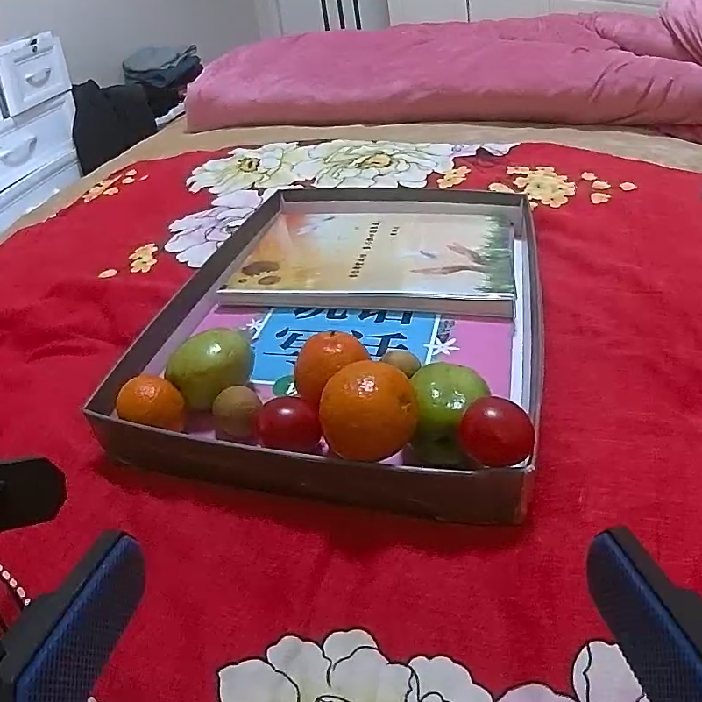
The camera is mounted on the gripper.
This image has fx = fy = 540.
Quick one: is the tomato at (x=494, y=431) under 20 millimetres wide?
Nope
